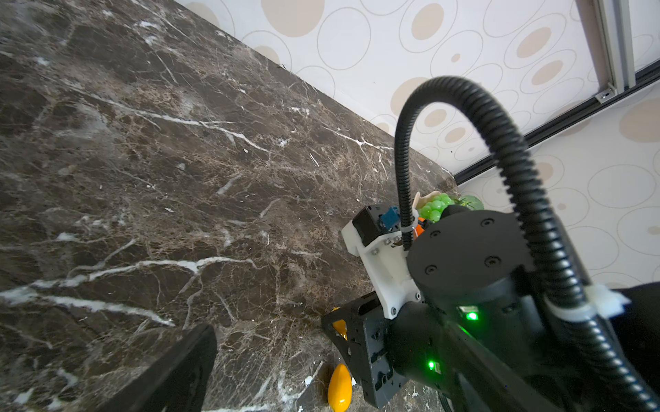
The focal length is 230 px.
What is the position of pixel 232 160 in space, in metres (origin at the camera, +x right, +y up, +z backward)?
(-0.121, 0.053, -0.293)

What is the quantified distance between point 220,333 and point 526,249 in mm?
232

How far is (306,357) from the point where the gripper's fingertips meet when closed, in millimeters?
186

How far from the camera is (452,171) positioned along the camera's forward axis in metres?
0.86

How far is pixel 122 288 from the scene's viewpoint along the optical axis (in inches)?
7.18

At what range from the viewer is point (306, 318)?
266 millimetres

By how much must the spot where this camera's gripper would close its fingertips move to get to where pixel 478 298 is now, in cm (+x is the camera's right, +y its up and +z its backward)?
(6.5, 1.4, -0.5)

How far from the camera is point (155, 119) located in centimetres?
25.4

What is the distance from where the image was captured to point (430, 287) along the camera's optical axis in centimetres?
11.3

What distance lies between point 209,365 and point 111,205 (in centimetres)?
18.7

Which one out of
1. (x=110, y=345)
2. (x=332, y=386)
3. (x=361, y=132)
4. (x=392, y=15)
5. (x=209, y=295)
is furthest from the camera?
(x=361, y=132)

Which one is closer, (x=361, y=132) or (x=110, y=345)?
(x=110, y=345)

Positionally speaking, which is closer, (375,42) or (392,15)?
(392,15)

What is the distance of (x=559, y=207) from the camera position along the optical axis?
0.65m

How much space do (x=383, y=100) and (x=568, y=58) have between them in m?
0.42

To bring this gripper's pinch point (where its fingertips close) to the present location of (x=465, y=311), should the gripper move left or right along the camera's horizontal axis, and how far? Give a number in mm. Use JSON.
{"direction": "right", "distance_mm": 64}

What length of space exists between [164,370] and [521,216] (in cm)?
12.7

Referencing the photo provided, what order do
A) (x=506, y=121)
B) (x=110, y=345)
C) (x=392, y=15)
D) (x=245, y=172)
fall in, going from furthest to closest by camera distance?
(x=392, y=15)
(x=245, y=172)
(x=110, y=345)
(x=506, y=121)

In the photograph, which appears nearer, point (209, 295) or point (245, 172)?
point (209, 295)

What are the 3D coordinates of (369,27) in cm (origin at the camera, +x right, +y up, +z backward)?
(7.8, 31.2, -43.3)

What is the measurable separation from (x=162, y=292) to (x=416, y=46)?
563 mm

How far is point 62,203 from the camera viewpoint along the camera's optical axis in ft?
0.59

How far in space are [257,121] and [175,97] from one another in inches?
4.17

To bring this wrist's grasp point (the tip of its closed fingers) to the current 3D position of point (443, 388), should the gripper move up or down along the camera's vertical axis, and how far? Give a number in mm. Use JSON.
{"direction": "down", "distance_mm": 68}

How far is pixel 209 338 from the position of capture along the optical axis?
9.2cm

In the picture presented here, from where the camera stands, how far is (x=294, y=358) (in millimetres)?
239

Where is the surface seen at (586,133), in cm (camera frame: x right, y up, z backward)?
(72.2, 18.9, -64.2)
